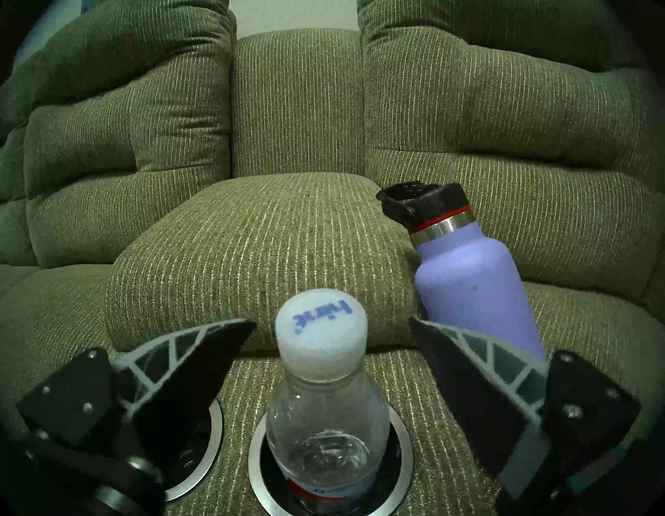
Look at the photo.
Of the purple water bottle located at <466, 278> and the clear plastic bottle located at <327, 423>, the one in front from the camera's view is the clear plastic bottle.
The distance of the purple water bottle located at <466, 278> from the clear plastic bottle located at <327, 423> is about 120 mm.
